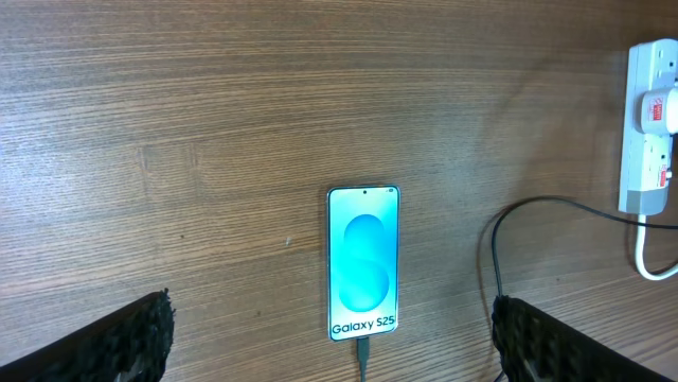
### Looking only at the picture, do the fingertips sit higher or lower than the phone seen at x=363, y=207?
lower

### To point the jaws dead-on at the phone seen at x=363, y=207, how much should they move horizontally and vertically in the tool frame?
right 22 millimeters, down 77 millimeters

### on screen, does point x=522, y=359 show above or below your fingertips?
below

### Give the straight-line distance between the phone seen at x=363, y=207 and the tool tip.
219 millimeters

